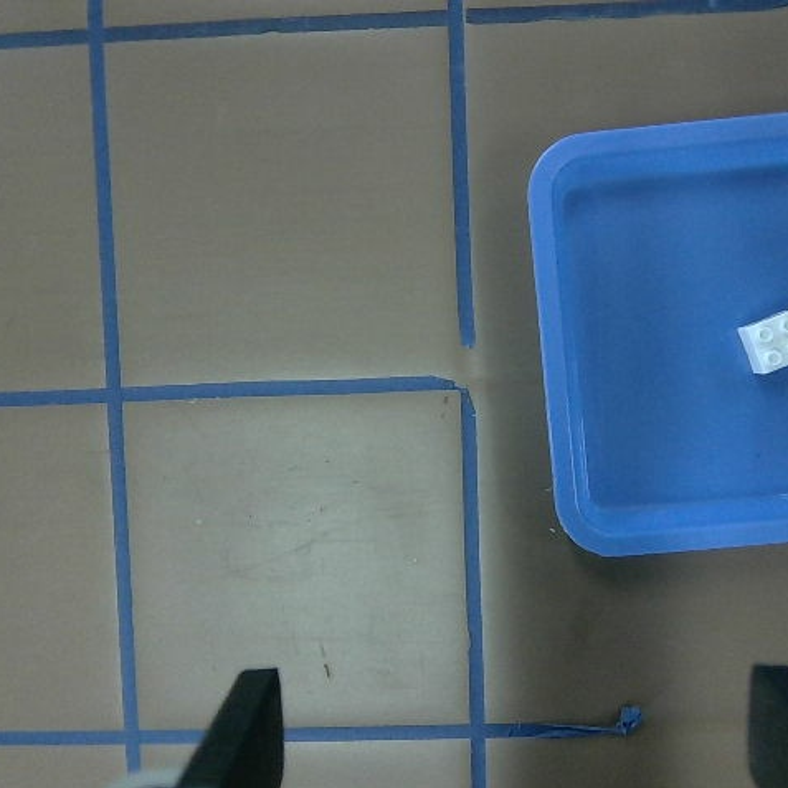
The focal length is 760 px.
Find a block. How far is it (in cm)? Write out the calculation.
Location: (773, 342)
Opposite edges: (765, 319), (784, 367)
Size in the image = √((784 − 765)² + (367 − 319)²) = 52 px
Actual size ≈ 3.3 cm
Depth = focal length × actual size ÷ size in the image = 760 × 3.3 ÷ 52 = 48.2 cm
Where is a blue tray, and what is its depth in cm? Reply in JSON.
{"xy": [681, 232], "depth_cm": 50.3}
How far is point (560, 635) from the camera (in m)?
0.521
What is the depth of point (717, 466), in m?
0.511
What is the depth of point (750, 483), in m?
0.511
